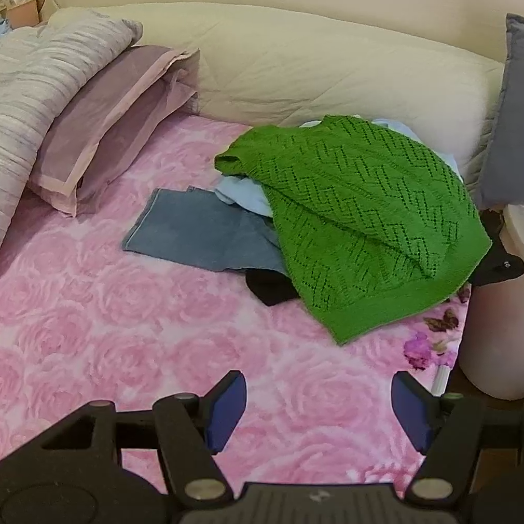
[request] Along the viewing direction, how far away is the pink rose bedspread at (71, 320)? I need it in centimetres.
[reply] About 55.2 cm.
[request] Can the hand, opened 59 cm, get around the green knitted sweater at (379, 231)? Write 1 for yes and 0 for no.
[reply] 1
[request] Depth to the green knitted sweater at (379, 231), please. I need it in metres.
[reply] About 0.548 m.
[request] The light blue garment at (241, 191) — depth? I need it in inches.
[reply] About 26.1 in.
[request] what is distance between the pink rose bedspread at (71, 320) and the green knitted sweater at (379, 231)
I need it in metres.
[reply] About 0.516 m.
